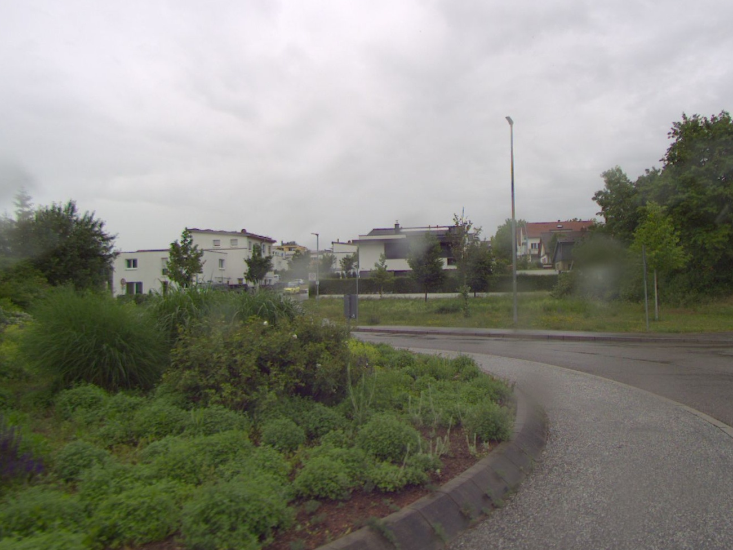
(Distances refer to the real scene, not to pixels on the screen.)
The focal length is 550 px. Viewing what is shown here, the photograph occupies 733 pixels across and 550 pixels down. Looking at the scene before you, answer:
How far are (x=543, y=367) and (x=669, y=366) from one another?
2698mm

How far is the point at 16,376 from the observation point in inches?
284

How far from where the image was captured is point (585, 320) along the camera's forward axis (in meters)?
20.9

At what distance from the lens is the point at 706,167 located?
30.2 m

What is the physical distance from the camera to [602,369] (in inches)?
406

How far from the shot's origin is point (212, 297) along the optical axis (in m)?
8.17

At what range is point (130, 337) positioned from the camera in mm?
6340

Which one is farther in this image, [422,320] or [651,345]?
[422,320]

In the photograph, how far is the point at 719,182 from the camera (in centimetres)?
2985

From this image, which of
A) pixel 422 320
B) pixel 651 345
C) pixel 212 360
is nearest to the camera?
pixel 212 360

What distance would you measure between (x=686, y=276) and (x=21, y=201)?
41023 millimetres

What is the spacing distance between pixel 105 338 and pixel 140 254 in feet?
225

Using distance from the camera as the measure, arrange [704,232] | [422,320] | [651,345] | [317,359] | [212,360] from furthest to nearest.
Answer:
1. [704,232]
2. [422,320]
3. [651,345]
4. [317,359]
5. [212,360]

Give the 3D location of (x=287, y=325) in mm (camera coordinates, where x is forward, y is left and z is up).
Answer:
(6338, 901, -559)

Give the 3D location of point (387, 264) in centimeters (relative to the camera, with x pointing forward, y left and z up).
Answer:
(6458, -250, 124)

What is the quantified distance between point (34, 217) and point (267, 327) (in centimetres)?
3765

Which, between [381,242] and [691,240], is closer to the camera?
[691,240]

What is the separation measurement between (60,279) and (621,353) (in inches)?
1377

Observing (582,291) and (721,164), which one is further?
(582,291)

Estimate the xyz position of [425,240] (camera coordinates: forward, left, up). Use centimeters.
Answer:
(4561, -487, 268)

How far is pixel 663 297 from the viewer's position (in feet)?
105

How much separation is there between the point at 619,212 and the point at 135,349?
1807 inches

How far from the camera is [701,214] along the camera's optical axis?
30285 millimetres
